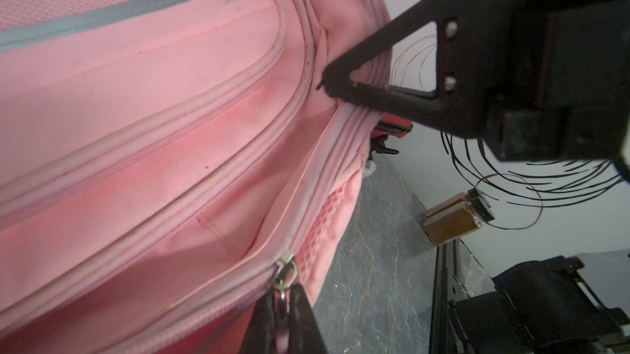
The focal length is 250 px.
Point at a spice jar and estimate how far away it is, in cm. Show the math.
Location: (457, 222)
Edges: (447, 200), (464, 235)
Size in the image = √((464 − 447)² + (235 − 200)²) = 39 px
Actual size ≈ 6.8 cm
Distance from the camera = focal length × actual size ÷ size in the image = 250 × 6.8 ÷ 39 = 43.6 cm
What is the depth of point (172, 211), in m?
0.10
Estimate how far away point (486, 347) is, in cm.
29.5
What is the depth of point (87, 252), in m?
0.08
